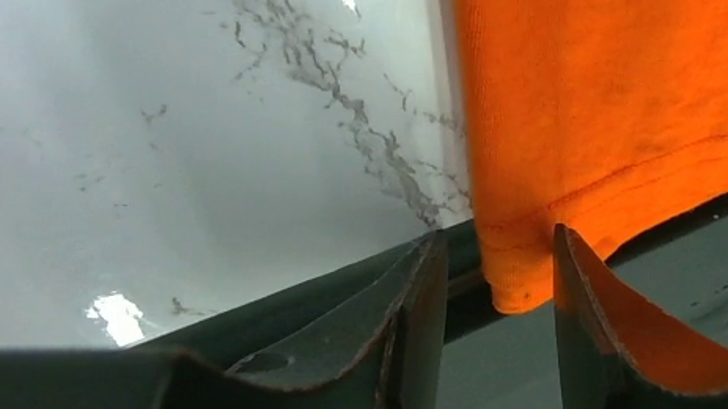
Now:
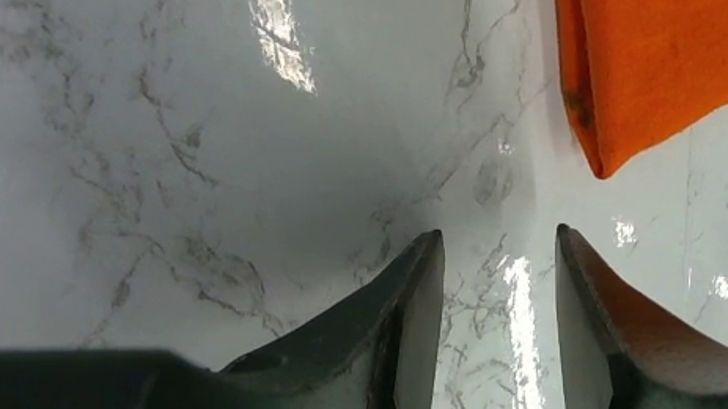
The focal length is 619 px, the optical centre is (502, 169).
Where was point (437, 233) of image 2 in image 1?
moved
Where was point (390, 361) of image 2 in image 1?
on the gripper
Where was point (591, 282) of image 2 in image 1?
on the gripper
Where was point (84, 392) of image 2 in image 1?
on the gripper
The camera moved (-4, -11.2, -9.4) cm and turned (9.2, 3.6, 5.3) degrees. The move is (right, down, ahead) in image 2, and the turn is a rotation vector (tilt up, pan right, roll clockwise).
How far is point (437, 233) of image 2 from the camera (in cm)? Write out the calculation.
Same point in image 1: it moved, so can't triangulate
Depth by eye ≈ 14.1 cm
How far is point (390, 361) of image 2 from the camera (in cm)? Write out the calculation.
Same point in image 1: it moves with the camera, so can't triangulate
Depth by eye ≈ 8.3 cm
